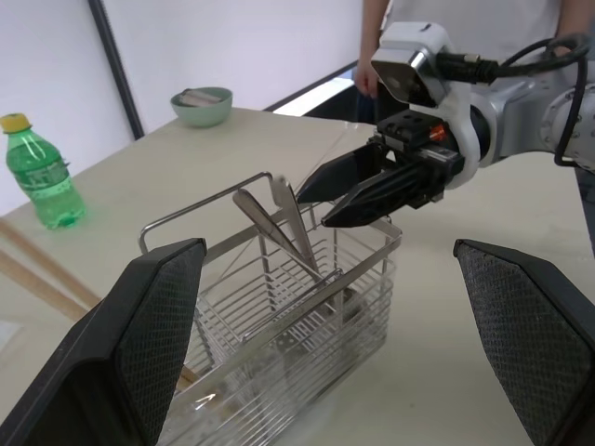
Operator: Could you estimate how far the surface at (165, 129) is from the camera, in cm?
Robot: around 77.5 cm
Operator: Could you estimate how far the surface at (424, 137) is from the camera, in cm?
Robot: around 24.0 cm
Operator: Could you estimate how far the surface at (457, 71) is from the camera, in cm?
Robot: around 20.9 cm
